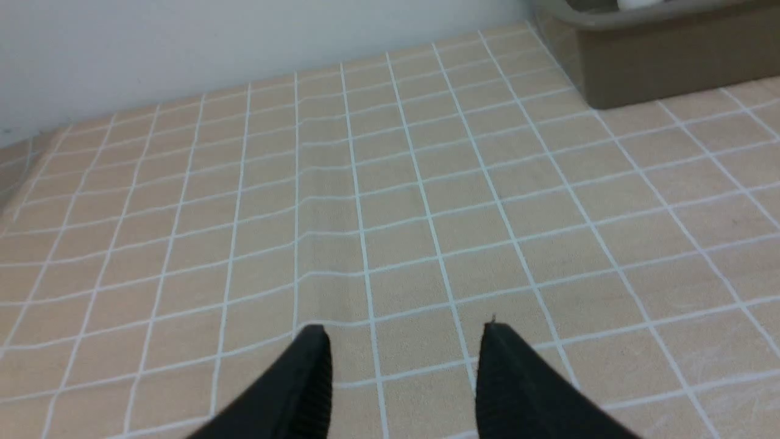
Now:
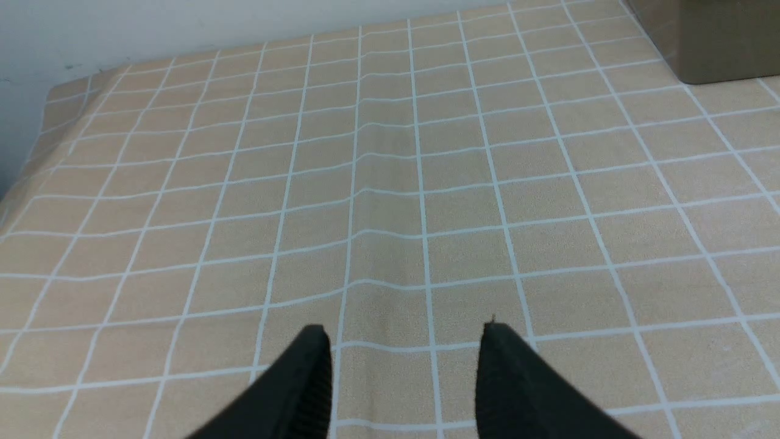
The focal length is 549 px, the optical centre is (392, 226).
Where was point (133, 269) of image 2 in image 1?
[86, 331]
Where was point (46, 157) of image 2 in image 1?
out of view
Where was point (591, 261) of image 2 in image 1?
[516, 283]
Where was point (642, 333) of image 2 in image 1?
[564, 346]
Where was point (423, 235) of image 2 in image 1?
[365, 272]
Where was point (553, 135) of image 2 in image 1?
[479, 166]
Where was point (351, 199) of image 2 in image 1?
[295, 243]
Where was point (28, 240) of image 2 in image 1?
out of view
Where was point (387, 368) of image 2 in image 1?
[337, 403]
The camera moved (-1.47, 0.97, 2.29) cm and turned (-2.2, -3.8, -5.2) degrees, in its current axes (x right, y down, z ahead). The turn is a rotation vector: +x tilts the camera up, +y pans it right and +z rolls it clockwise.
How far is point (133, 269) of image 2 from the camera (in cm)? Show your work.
Match in image 1: (86, 331)
Lens distortion: small
Corrected for the turn = (86, 331) rotated by (2.2, 3.8, 5.2) degrees = (127, 281)
Disparity in y = 281 - 269 = 12 px
Pixels from centre = 281 - 226 = 55 px
Depth = (focal length × move down - pixels from centre × move ahead) / disparity = (549 × 0.97 - 55 × 2.29) / 12 = (532.53 - 125.95) / 12 = 406.58 / 12 = 33.9 cm
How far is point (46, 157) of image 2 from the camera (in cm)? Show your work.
Match in image 1: out of view, so can't triangulate
Depth by eye ≈ 46.0 cm
